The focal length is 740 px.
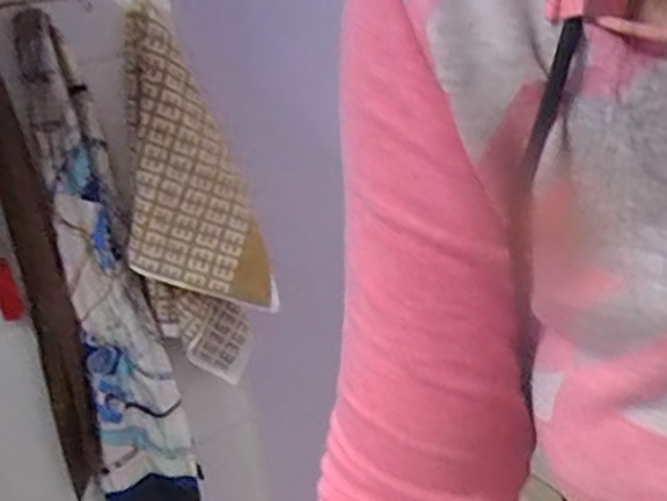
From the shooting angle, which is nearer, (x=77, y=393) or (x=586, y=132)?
(x=586, y=132)

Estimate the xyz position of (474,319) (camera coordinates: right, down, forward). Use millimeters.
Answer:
(51, 25, 272)

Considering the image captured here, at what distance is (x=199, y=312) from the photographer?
1027 mm

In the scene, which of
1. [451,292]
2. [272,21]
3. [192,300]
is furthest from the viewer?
[272,21]

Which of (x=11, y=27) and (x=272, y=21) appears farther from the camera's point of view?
(x=272, y=21)

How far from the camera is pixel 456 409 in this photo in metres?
0.293

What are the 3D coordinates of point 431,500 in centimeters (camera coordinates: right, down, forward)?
(4.2, 10.7, 31.8)

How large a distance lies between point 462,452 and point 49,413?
2.872 ft

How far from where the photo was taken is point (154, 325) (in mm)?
1030

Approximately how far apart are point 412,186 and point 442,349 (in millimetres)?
65

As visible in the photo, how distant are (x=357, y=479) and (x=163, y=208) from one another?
26.46 inches

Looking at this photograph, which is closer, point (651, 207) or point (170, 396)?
point (651, 207)

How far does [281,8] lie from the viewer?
1143 millimetres

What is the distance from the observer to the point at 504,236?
0.809ft

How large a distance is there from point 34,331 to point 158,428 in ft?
0.791

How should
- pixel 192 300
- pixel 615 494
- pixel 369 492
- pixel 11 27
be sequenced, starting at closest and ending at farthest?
pixel 615 494
pixel 369 492
pixel 11 27
pixel 192 300

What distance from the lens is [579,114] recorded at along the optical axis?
0.212 metres

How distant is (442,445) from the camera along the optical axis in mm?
296

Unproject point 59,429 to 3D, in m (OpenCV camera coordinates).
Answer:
(-0.393, 0.257, 1.050)

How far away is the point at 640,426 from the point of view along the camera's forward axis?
8.66 inches

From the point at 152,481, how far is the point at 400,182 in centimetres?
99.4

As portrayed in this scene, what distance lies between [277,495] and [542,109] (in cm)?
118.1

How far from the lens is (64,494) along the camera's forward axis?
42.37 inches
